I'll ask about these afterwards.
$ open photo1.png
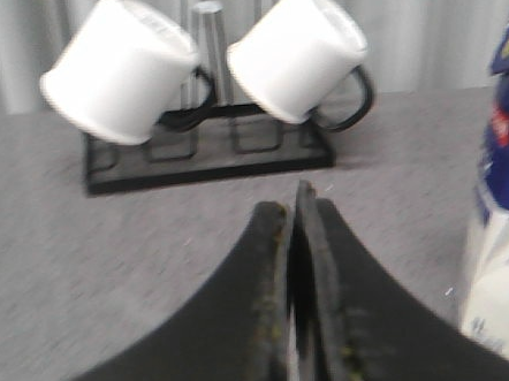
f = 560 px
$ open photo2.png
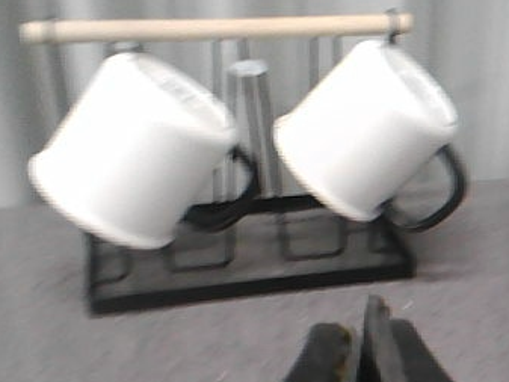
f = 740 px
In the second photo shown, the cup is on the left.
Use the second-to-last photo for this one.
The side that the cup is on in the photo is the left.
